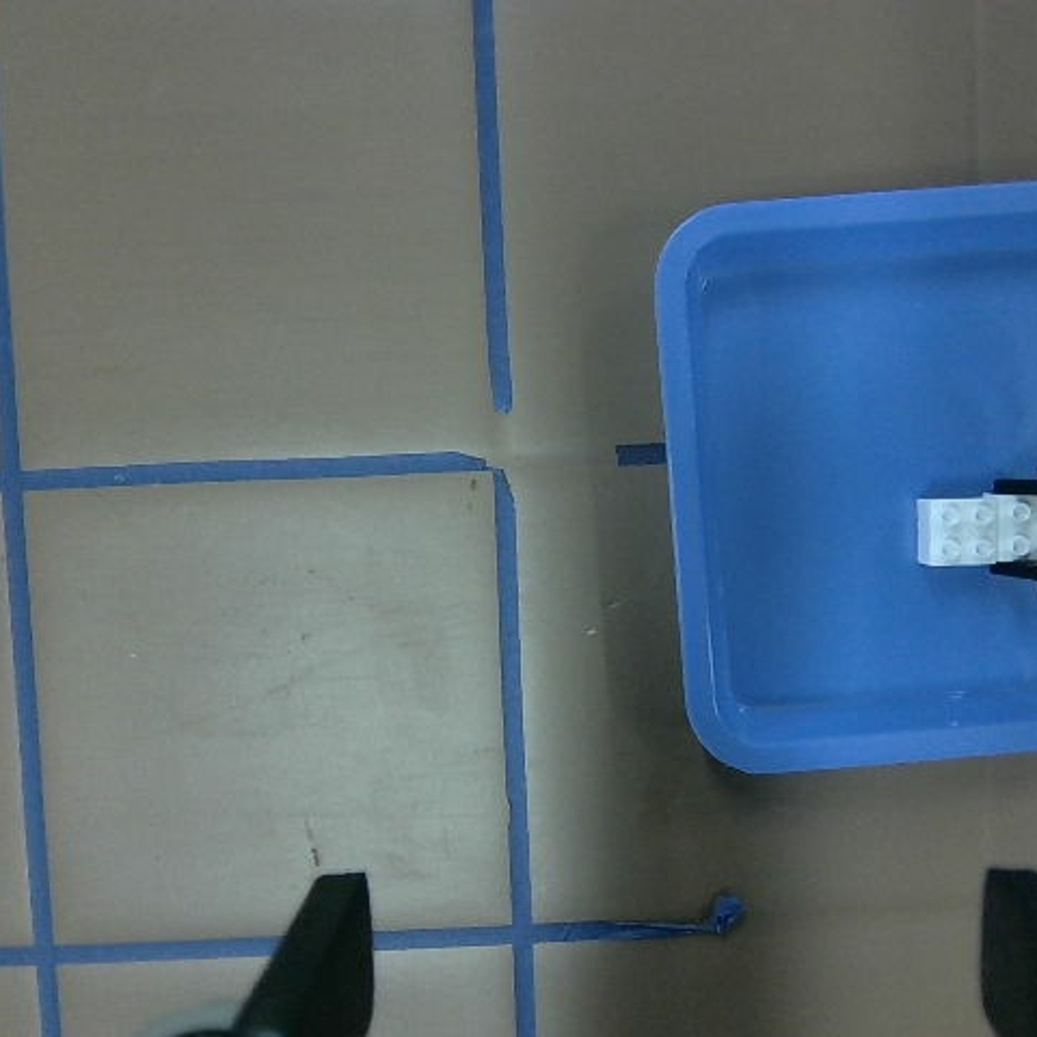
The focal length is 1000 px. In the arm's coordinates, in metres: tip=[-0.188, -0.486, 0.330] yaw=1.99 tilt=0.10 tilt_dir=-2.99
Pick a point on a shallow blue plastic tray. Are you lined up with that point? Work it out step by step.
Shallow blue plastic tray: at (873, 351)
Where the gripper would land: (616, 628)
Error right in the picture: about 0.130 m
Error up in the picture: about 0.136 m
Picture right, in the arm's axes = (cos(yaw), sin(yaw)) = (cos(1.99), sin(1.99)) = (-0.407, 0.913)
Picture up, in the arm's axes = (-sin(yaw), cos(yaw)) = (-0.913, -0.407)
Move = error right * picture right + error up * picture up = 0.130 * (-0.407, 0.913) + 0.136 * (-0.913, -0.407) = (-0.177, 0.063) m
Target = tip + move = (-0.188, -0.486) + (-0.177, 0.063) = (-0.365, -0.423) m
Length of the move = sqrt((-0.177)^2 + 0.063^2) = 0.188 m
Lined up (within 0.02 m)? 0.188 >= 0.02, so no
